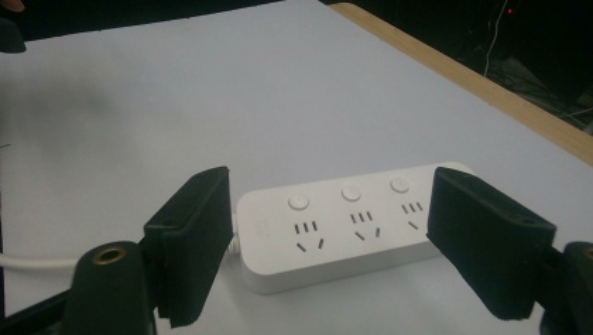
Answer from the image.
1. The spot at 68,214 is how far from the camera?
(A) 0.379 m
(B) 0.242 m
(B)
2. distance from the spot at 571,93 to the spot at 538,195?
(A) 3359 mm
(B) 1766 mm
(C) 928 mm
(B)
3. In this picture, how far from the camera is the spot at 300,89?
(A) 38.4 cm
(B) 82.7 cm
(A)
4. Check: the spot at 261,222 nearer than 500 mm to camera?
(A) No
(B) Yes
(B)
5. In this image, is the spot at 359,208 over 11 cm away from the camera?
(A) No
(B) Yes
(B)
